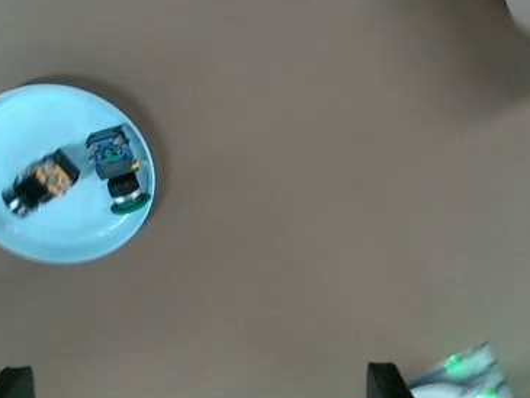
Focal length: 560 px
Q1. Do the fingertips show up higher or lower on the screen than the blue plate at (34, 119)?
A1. Lower

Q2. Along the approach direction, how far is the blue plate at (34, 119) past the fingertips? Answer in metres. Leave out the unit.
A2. 0.370

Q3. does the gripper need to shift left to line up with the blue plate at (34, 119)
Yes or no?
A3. Yes

